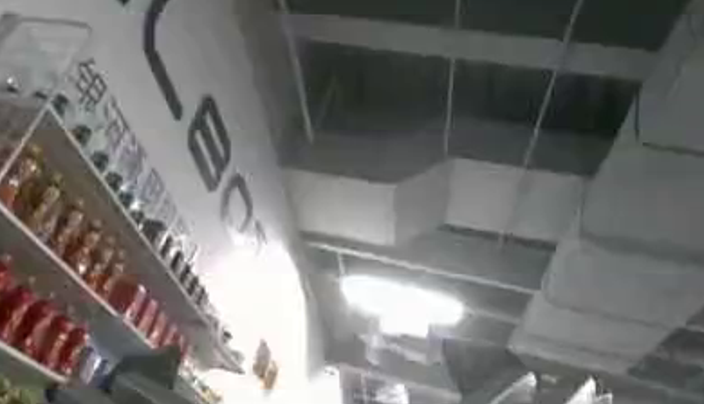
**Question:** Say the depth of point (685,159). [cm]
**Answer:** about 354 centimetres

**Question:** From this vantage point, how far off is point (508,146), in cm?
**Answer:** about 472 centimetres

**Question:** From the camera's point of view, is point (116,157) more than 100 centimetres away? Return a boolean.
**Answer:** true

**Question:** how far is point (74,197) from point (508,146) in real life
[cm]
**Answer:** about 348 centimetres

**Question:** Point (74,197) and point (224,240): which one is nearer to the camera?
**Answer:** point (74,197)

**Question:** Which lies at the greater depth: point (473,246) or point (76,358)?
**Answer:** point (473,246)

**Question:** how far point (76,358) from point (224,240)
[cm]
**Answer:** about 198 centimetres

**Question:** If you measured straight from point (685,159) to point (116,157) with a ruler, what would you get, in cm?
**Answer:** about 306 centimetres

